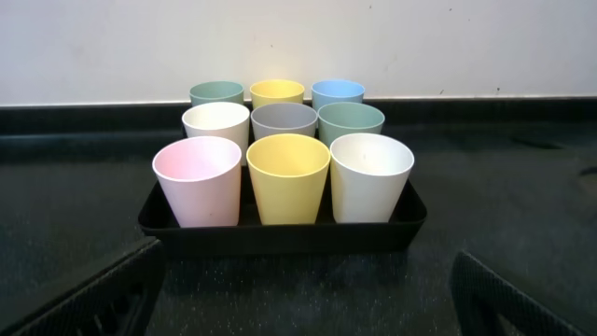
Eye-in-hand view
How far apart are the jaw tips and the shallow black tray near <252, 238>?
0.19 m
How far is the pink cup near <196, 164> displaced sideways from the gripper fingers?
0.11 m to the left
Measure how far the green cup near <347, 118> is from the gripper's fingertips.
0.33 m
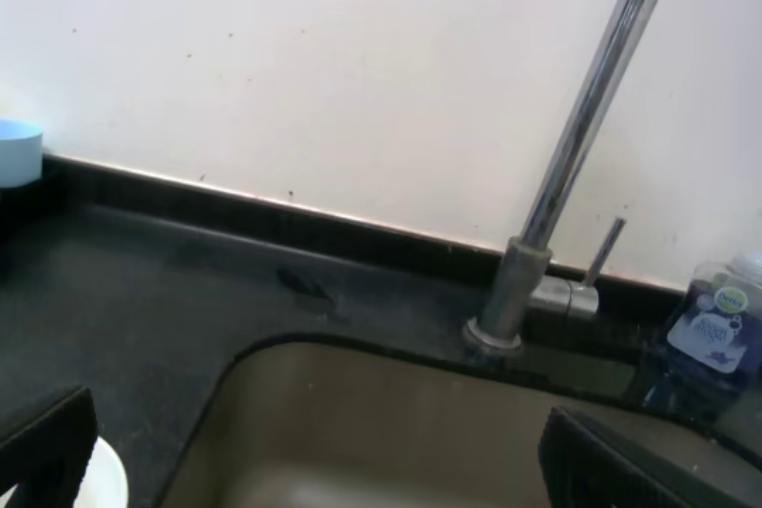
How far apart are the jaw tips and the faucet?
0.33 m
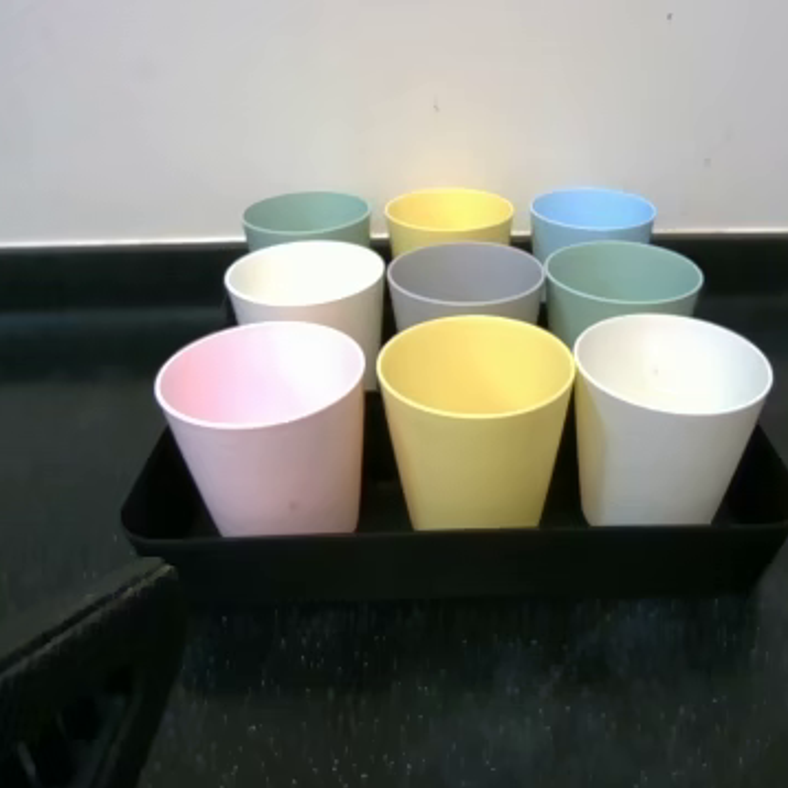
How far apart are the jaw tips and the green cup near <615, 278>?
0.33 m
